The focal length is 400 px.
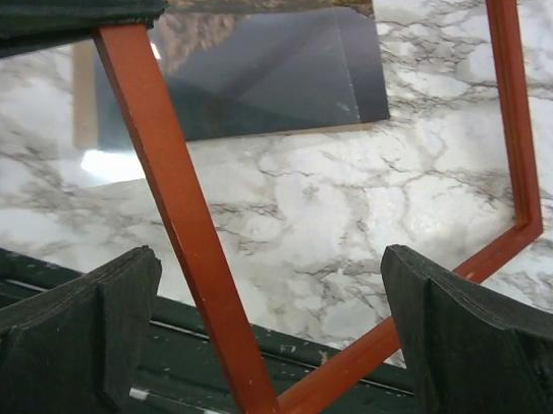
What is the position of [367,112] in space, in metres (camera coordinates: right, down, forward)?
(0.093, -0.097, 0.407)

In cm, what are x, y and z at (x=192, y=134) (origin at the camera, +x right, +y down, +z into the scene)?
(-8.5, -7.3, 40.8)

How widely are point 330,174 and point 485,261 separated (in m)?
0.164

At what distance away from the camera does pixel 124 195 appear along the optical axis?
0.404 meters

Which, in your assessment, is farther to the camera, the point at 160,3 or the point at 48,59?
the point at 48,59

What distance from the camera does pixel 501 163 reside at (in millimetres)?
408

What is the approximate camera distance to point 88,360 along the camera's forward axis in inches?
3.86

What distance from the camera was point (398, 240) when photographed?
0.399 meters

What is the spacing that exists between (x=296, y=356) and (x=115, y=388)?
300 mm

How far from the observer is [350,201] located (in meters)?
0.404

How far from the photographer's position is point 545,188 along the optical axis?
0.405 metres

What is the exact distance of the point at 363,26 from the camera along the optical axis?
1.373 feet

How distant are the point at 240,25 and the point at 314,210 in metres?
0.208

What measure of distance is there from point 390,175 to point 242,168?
15.1 centimetres

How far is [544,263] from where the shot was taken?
397 millimetres

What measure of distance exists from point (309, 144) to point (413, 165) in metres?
0.110

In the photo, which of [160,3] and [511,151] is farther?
[511,151]

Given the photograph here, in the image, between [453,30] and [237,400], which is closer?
[237,400]

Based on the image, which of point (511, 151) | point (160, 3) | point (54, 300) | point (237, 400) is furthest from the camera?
point (511, 151)

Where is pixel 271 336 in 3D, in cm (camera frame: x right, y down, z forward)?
(-0.5, 12.6, 39.2)

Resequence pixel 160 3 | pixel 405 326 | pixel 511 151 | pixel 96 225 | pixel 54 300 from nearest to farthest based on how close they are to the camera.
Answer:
pixel 54 300, pixel 405 326, pixel 160 3, pixel 511 151, pixel 96 225

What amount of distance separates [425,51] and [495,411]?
0.421 meters

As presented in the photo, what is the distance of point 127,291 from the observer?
4.79 inches
